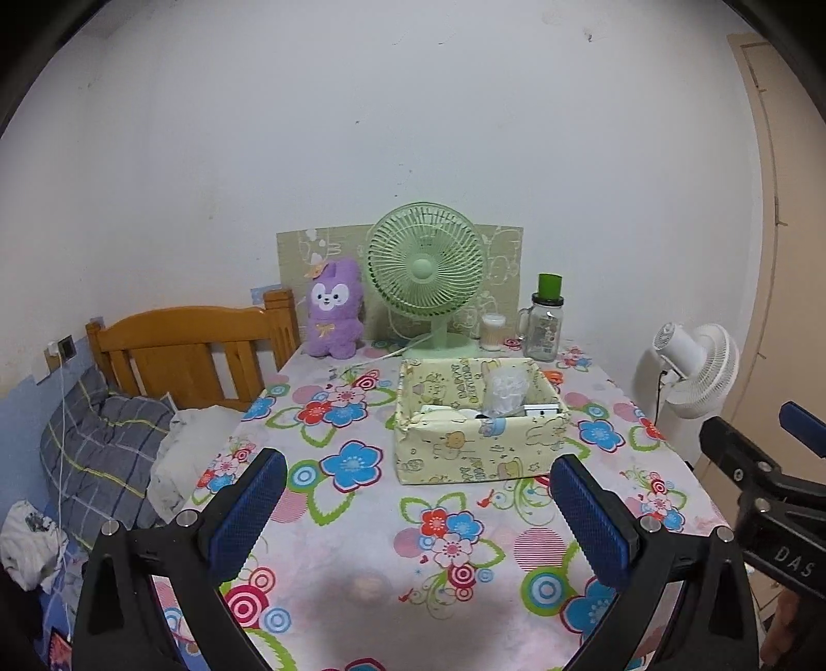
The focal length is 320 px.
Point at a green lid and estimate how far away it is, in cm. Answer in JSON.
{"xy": [549, 283], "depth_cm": 60.2}
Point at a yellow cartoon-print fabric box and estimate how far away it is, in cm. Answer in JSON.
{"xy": [503, 448], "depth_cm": 33.2}
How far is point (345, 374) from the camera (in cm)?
63.1
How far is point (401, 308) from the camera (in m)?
0.580
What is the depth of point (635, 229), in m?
0.659
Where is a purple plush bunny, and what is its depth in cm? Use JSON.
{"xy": [336, 292], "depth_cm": 67.2}
